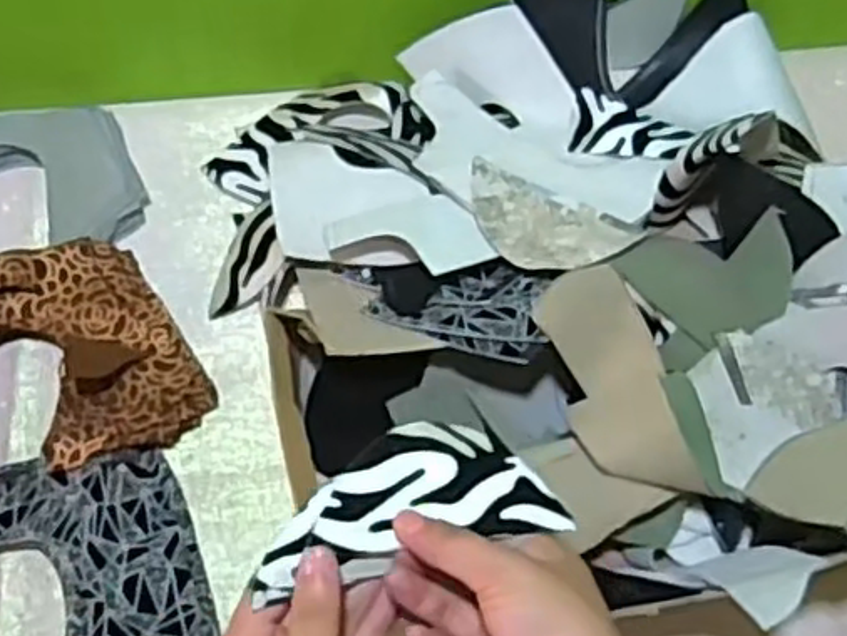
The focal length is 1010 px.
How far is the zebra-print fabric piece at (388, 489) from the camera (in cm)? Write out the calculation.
Opposite edges: (248, 595), (572, 515)
Actual span: about 14.1 cm
Apparent span = sqrt((572 - 248)^2 + (595 - 515)^2) = 334 px
Depth = focal length * actual span / apparent span = 1010 * 14.1 / 334 = 42.6 cm
